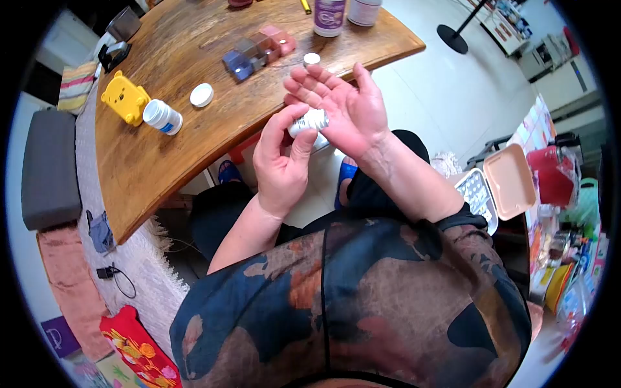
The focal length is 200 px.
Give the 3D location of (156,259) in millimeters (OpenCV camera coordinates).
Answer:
(-552, 254, 521)

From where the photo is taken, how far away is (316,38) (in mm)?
279

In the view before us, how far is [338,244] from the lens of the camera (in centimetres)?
24.1

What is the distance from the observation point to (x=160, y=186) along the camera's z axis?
10.17 inches

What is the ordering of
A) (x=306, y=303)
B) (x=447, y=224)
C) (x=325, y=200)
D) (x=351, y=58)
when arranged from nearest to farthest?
(x=306, y=303), (x=447, y=224), (x=351, y=58), (x=325, y=200)

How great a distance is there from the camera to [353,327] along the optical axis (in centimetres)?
16.8

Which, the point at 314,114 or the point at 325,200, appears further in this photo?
the point at 325,200

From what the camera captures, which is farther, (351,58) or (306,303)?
(351,58)

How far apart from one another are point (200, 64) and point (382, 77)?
3.262 ft

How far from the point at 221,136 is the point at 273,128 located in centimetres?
11.2

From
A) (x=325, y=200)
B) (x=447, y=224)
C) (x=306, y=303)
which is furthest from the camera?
(x=325, y=200)

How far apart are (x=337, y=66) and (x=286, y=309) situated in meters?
0.348

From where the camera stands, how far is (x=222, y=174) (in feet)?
2.749

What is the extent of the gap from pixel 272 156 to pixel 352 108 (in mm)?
116

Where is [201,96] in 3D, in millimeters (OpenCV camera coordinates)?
(-173, -146, 258)

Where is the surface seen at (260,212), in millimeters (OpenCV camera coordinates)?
(-68, 33, 264)

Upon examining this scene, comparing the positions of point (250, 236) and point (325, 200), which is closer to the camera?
point (250, 236)

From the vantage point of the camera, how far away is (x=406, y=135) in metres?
0.496

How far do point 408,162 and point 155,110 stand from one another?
14.09 inches

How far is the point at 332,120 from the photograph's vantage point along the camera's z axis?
0.836 feet

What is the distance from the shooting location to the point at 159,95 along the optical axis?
10.70 inches

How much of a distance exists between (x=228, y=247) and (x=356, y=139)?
0.250 metres

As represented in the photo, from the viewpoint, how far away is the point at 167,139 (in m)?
0.264
